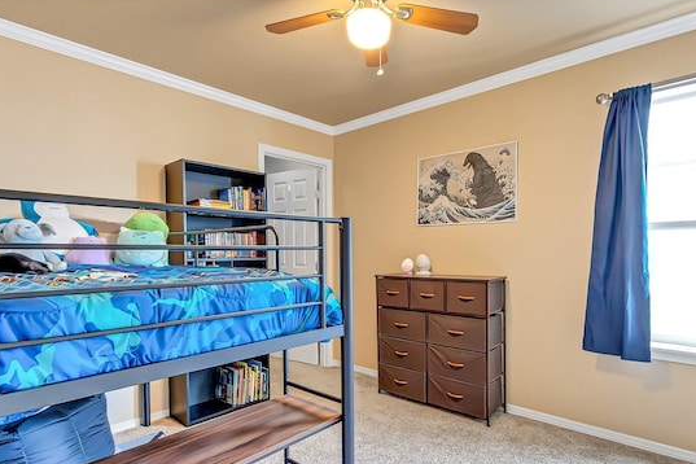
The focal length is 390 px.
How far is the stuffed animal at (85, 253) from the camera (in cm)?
226.4
